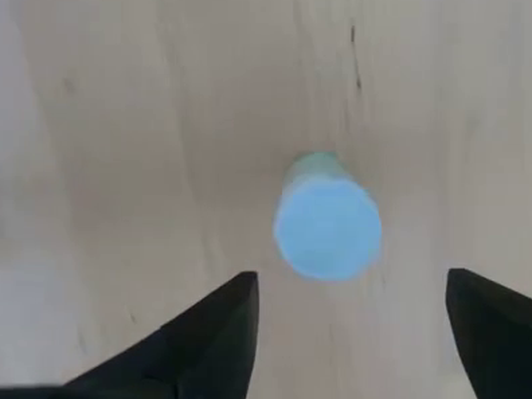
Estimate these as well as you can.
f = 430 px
aim check on the light blue cap, tolerance 0.7cm
A) Yes
B) No
B
